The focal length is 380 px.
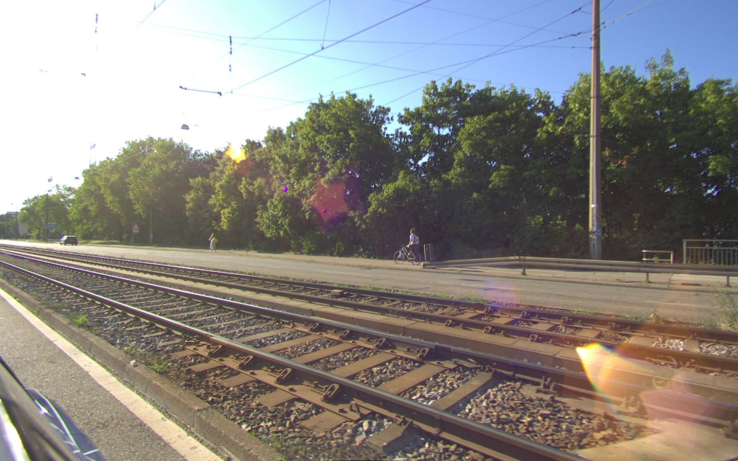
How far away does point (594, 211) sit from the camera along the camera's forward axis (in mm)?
17112

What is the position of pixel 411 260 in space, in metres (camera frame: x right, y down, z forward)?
(2.54, 1.59, 20.13)

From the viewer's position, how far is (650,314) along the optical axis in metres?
7.85

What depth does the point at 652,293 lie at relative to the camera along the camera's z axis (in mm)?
11605

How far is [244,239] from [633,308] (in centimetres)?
3478

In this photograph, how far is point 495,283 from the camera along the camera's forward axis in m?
14.5

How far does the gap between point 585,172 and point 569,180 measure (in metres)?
0.95

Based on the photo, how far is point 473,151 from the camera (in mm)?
21301

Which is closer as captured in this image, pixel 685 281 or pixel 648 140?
pixel 685 281

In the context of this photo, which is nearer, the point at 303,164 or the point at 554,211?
the point at 554,211

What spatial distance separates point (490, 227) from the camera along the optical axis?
1993 cm

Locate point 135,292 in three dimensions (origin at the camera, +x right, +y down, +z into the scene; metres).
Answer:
(-6.63, 1.79, 11.14)

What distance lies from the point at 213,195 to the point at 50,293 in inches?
1410

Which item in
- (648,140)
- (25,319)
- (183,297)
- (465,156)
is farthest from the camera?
(465,156)

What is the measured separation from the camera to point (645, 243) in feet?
55.1

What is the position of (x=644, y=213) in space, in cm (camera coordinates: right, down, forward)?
(1288, -69, 1760)

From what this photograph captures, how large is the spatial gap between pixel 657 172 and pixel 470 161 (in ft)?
28.7

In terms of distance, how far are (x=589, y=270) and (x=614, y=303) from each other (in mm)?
4486

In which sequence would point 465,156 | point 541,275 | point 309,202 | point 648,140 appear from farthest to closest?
point 309,202
point 465,156
point 648,140
point 541,275

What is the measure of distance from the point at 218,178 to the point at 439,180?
1227 inches

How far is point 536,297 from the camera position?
1053cm

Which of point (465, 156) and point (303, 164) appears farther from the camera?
point (303, 164)

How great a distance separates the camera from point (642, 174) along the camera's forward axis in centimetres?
1719
